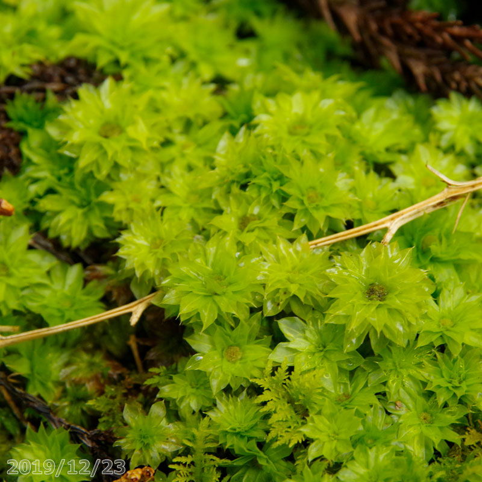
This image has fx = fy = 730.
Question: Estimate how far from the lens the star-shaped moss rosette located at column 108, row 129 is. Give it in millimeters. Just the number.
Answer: 99

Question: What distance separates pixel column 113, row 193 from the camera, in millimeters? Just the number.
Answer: 97

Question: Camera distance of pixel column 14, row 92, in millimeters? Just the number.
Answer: 108

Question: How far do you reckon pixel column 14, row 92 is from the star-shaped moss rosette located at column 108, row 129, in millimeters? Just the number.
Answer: 19

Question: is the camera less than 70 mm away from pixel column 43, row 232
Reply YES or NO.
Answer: NO

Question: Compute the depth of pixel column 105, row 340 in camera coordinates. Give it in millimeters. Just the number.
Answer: 95

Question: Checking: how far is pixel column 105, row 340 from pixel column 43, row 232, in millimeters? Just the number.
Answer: 18

